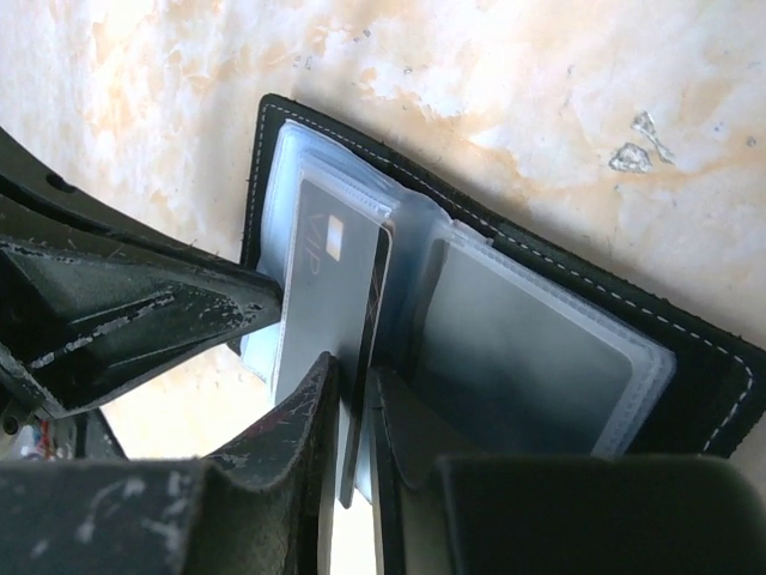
Under 70 mm from my fingertips to the thin credit card at column 339, row 252? -> yes
lateral offset of the card holder at column 719, row 389 from the gripper fingers (mm)? -> Approximately 68 mm right.
